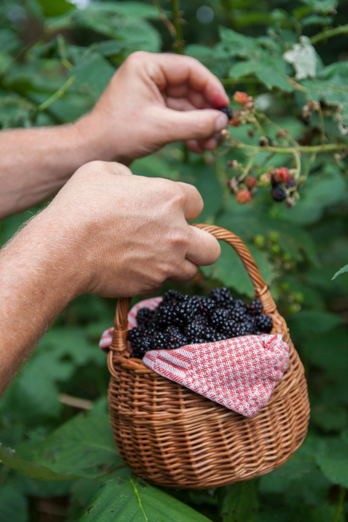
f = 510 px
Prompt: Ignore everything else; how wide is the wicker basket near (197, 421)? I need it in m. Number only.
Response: 0.167

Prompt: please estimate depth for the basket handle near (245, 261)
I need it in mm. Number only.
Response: 487

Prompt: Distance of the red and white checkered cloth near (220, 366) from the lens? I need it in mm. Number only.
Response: 421

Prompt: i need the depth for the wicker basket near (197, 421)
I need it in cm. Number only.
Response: 42.3

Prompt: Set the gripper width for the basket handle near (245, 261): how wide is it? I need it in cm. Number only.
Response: 14.6

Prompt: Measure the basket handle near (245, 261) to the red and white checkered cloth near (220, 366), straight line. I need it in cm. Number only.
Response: 11.4

